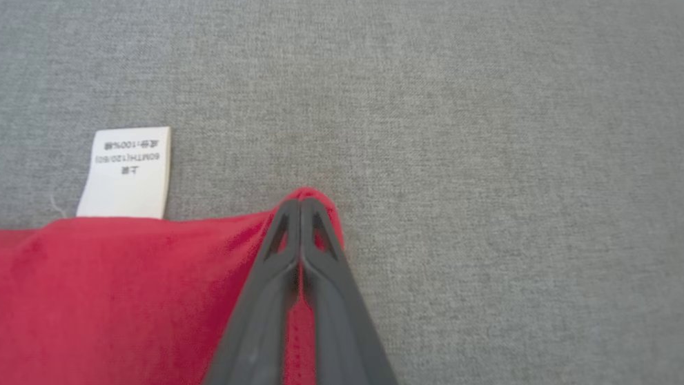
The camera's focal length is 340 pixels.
[request] depth of the care label seen at (126, 172)
I need it in inches.
[reply] ~4.3 inches
[request] Quick one: the surface at (94, 275) nearer the lens than the surface at (653, 270)?
[reply] yes
[request] Find the depth of the surface at (307, 5). I need it in inches.
[reply] ~5.8 inches
[request] how far apart the surface at (451, 85) and the care label seen at (126, 172)
I need it in inches.
[reply] ~5.0 inches
[request] What distance is the surface at (246, 196) from the camera at (inches)?
[reply] ~4.5 inches
[request] Find the depth of the surface at (451, 85). I need it in inches.
[reply] ~5.6 inches
